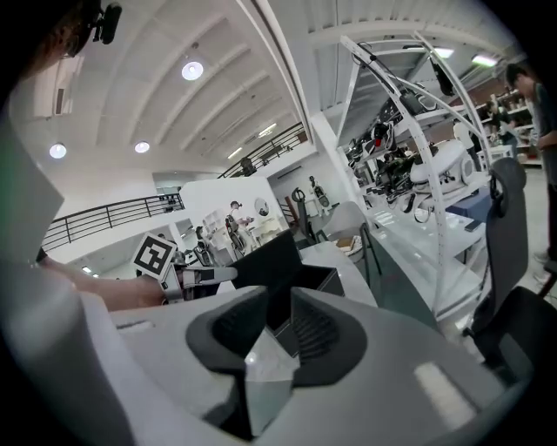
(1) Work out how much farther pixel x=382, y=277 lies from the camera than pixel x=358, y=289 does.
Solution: 0.77 meters.
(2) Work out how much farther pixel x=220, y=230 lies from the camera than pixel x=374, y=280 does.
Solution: 3.45 meters.
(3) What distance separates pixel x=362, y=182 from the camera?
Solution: 4.91 meters.
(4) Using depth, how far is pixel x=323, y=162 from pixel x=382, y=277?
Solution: 4.98 meters.
